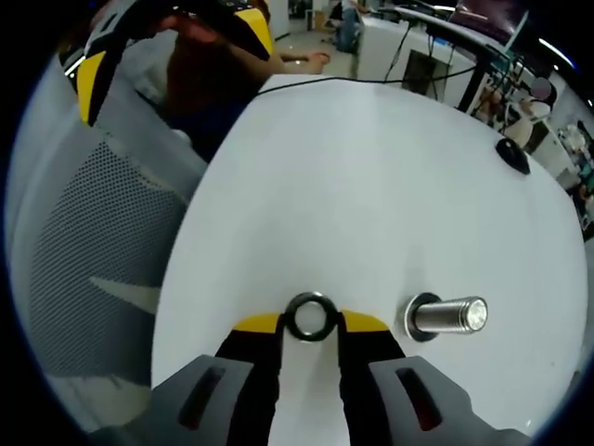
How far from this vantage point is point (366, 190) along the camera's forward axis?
0.543ft

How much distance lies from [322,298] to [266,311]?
40 millimetres

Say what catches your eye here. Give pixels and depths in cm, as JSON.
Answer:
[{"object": "bolt", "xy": [447, 315], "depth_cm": 7.0}, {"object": "washer", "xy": [310, 317], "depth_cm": 12.5}]

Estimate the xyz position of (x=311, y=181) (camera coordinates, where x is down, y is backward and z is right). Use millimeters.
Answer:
(-39, -171, 7)

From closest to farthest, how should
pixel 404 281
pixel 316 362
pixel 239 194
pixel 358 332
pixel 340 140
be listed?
pixel 358 332 < pixel 316 362 < pixel 404 281 < pixel 239 194 < pixel 340 140

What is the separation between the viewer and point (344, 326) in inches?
3.45

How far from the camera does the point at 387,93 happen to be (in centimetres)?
24.5

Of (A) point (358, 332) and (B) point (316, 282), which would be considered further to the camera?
(B) point (316, 282)

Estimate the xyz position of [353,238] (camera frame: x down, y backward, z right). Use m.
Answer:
(0.009, -0.148, 0.038)

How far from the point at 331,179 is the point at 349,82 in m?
0.224

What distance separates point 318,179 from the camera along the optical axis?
0.564 feet

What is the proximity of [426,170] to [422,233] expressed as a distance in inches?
3.05

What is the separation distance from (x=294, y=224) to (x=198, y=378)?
126 mm

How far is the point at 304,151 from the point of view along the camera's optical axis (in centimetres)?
18.8

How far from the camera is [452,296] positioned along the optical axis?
12.1cm

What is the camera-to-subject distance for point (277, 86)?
0.256 meters

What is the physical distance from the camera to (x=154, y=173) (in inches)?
5.94

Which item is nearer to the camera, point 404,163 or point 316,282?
point 316,282
